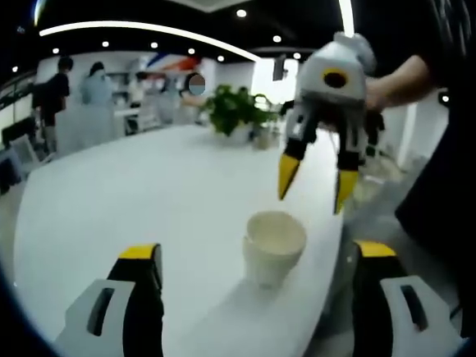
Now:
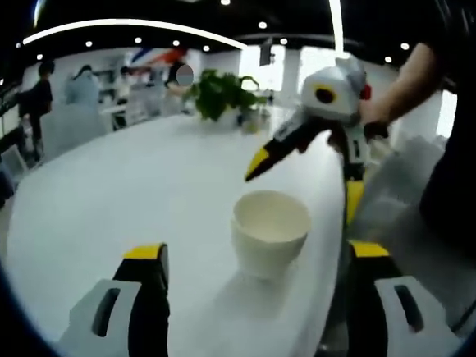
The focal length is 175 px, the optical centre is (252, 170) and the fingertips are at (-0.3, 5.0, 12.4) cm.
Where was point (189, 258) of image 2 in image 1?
[197, 265]
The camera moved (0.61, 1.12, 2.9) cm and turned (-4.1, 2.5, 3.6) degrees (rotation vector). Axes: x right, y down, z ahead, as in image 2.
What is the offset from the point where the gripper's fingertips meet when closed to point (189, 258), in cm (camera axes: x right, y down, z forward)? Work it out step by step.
Match in image 1: (197, 265)
Lens distortion: too large to triangulate
Depth by eye ≈ 21.8 cm
Right of the camera ≈ -9.1 cm
Down from the camera ≈ 12.7 cm
From the fingertips = (right, down, depth) - fingertips = (-9.1, 12.7, 21.8) - (-0.3, 5.0, 12.4) = (-8.8, 7.7, 9.4) cm
Is that point where the fingertips would close? no
